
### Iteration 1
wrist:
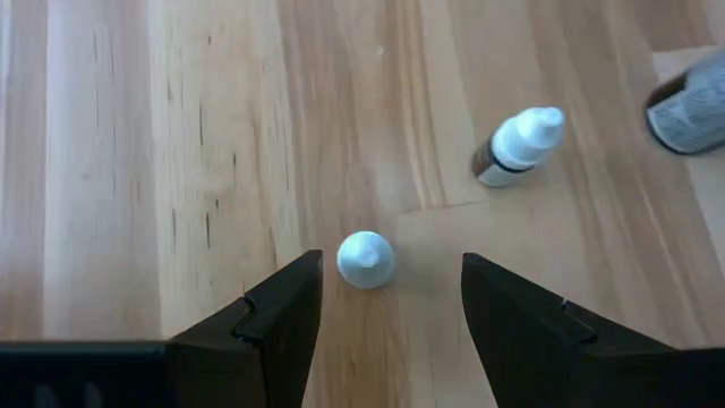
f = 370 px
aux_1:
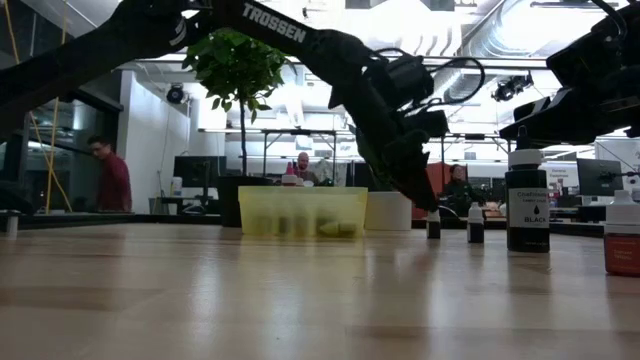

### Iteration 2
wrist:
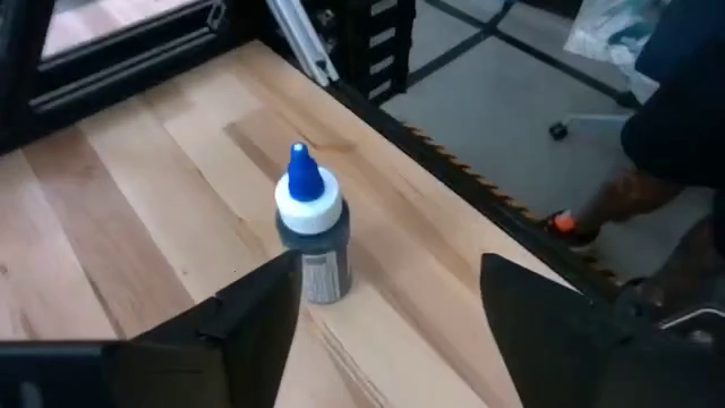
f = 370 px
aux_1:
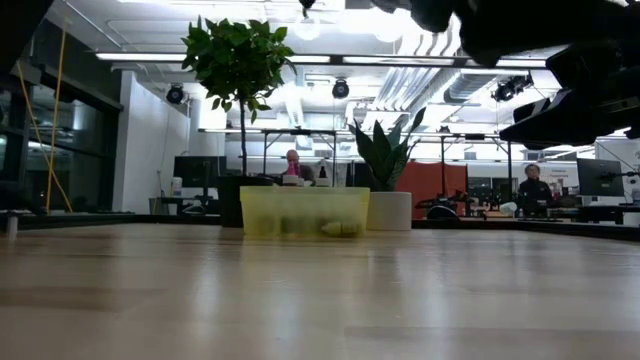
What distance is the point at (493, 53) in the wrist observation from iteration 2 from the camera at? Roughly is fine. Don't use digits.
one hundred sixty-eight centimetres
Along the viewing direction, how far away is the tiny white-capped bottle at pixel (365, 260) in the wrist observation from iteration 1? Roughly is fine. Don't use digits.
ten centimetres
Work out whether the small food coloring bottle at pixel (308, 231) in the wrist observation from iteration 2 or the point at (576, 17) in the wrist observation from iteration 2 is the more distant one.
the point at (576, 17) in the wrist observation from iteration 2
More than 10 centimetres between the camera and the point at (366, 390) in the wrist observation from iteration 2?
yes
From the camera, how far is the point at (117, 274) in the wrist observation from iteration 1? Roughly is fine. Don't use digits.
fourteen centimetres
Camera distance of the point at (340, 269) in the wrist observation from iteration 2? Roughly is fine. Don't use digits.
nineteen centimetres
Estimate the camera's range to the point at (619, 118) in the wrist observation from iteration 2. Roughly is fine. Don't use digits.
one hundred thirty-five centimetres
